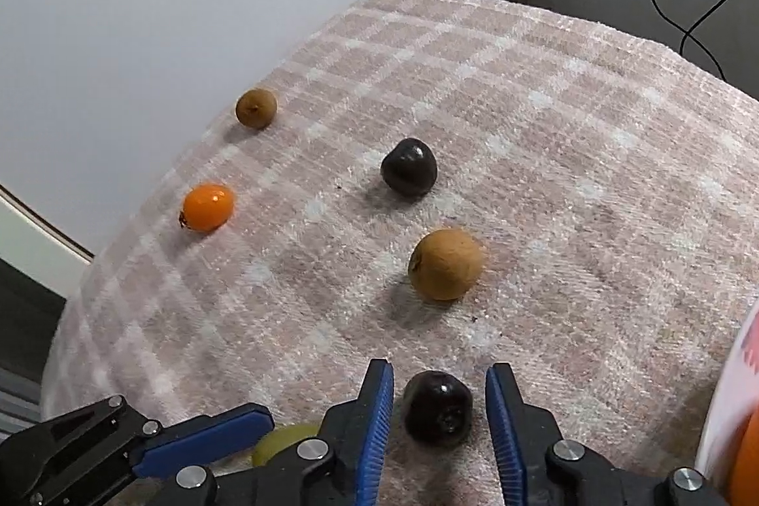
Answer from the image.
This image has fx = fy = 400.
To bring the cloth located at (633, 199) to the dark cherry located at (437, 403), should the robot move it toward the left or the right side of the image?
left

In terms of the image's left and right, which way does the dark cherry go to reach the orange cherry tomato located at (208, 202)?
left

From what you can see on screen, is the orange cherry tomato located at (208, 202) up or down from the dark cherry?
up

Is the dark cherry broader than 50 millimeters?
no

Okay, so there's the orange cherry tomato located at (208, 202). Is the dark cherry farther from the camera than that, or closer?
closer

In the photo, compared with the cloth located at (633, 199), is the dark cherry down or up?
down

